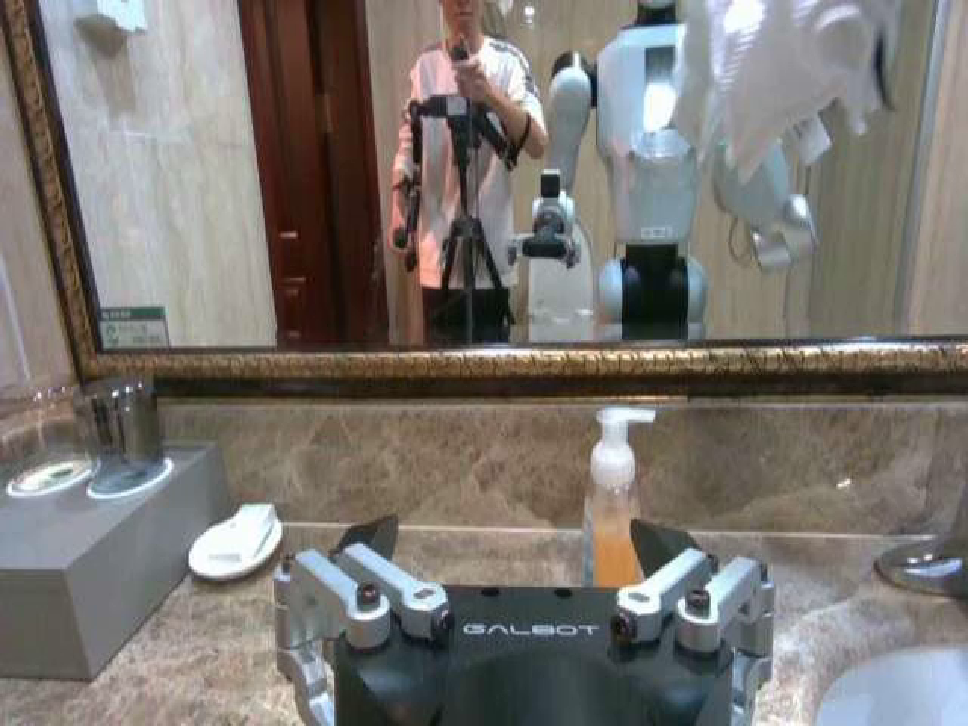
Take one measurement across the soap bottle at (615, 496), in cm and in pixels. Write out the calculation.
True size ≈ 4.7 cm
Edge pixels: (587, 495), (636, 498)
Size in the image = √((636 - 587)² + (498 - 495)²) = 49 px
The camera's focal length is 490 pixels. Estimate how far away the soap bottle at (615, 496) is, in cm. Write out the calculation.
Depth = focal length × true size / size in the image = 490 × 4.7 / 49 = 47.0 cm
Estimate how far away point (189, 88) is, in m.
0.971
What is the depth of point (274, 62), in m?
1.782
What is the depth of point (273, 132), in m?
1.824
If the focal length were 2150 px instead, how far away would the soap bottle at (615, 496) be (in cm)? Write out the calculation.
Depth = focal length × true size / size in the image = 2150 × 4.7 / 49 = 206.2 cm
